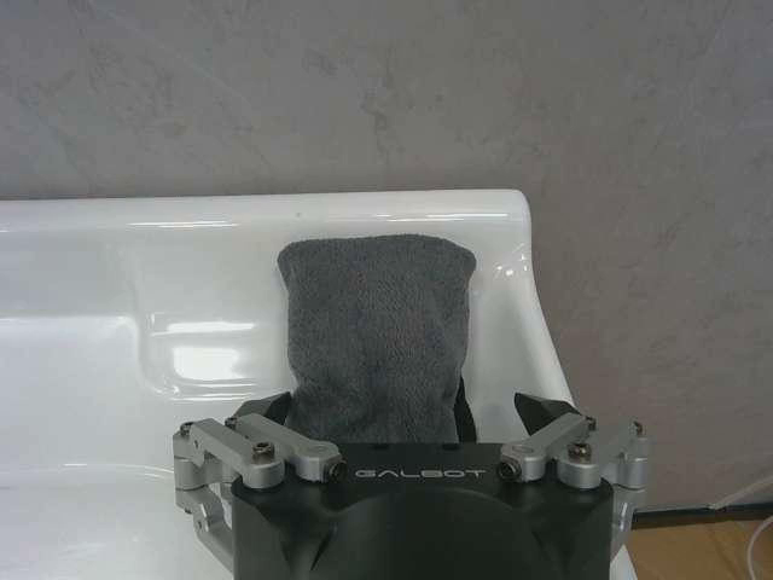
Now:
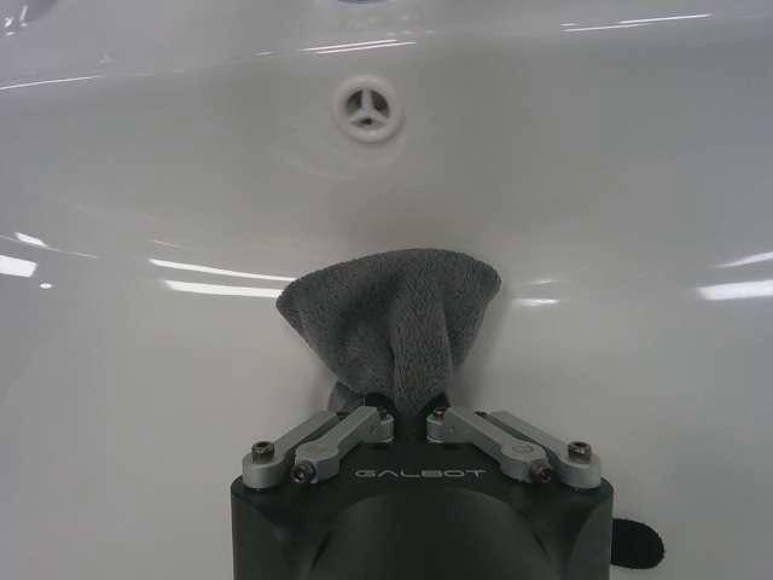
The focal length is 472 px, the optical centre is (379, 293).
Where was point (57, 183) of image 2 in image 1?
out of view
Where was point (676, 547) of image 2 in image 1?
out of view
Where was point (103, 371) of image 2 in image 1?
out of view
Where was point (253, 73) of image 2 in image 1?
out of view
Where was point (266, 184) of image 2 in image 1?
out of view
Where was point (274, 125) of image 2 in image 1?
out of view
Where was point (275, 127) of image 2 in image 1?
out of view
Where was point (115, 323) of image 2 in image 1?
out of view
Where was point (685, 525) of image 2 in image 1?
out of view
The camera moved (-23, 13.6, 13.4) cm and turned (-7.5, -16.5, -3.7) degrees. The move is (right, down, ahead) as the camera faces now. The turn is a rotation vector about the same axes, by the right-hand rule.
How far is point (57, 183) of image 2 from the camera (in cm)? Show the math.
Same point in image 1: out of view, so can't triangulate
Depth ~ 23.9 cm
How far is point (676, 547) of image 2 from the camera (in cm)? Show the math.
Same point in image 1: out of view, so can't triangulate
Depth ~ 18.1 cm
